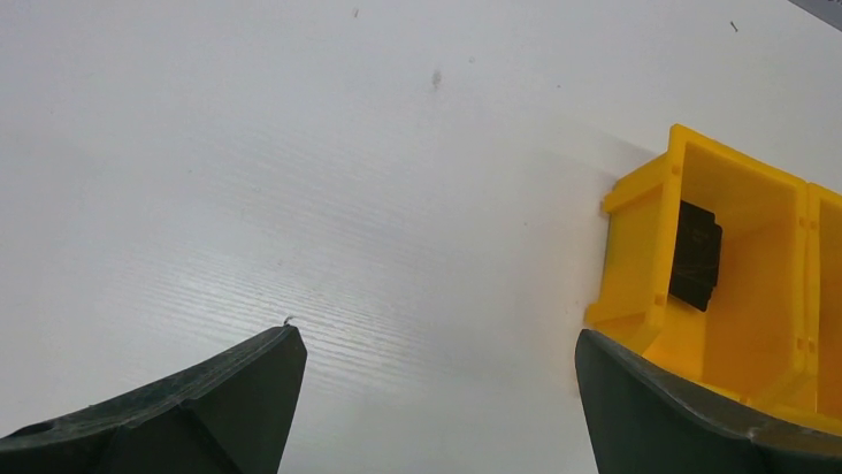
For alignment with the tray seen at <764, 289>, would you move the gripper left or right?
right
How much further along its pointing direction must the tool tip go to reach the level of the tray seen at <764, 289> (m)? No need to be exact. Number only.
0.14
